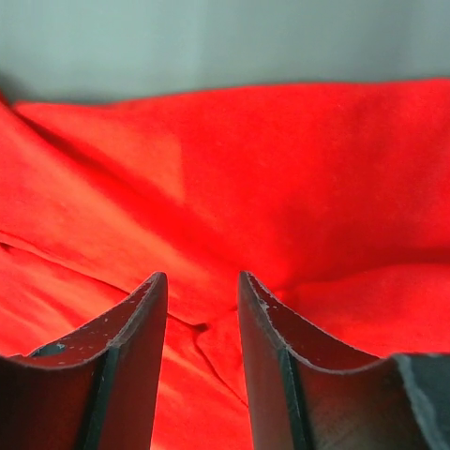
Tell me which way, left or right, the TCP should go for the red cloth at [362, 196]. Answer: Going by the photo, right.
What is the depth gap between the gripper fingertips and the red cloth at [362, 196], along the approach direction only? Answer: That'd be 2.5 cm.
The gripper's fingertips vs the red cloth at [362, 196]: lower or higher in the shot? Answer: The gripper's fingertips are lower in the shot.
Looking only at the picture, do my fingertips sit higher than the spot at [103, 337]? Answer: Yes.
